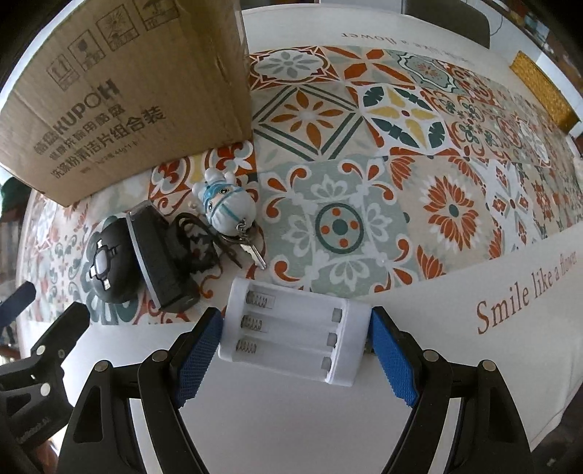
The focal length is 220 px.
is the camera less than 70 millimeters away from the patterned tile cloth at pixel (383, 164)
no
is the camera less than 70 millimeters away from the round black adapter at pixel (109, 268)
no
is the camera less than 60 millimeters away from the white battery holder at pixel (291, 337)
no
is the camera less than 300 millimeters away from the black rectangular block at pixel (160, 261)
yes
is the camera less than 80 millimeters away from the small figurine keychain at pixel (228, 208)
no
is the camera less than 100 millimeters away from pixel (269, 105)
no
